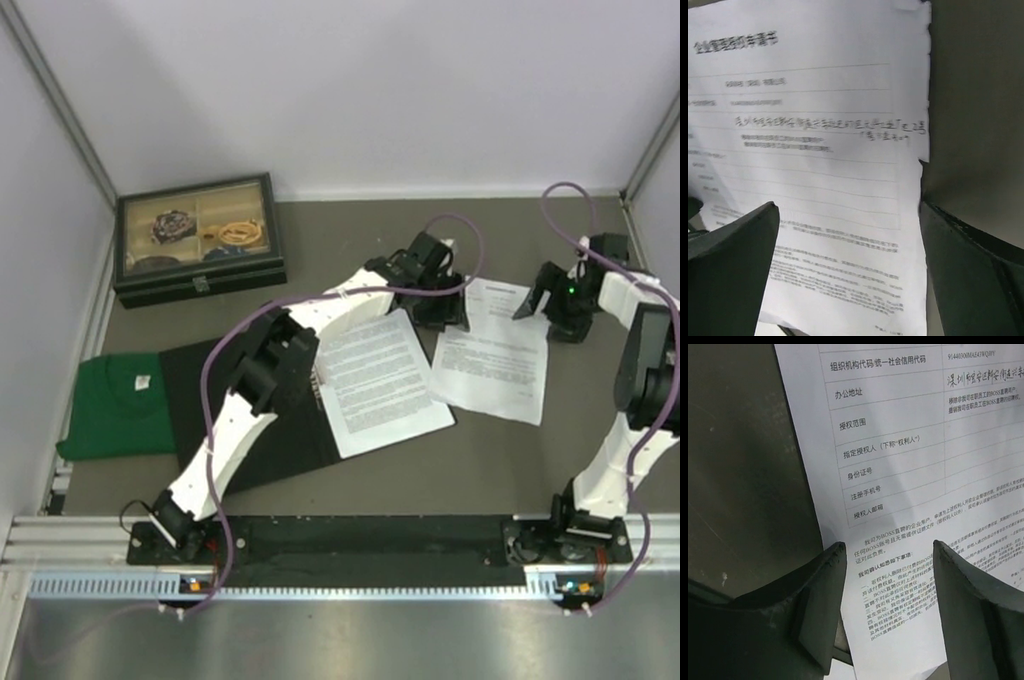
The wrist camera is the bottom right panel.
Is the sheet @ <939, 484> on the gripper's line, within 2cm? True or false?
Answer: false
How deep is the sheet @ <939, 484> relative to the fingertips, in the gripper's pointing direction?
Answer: 4cm
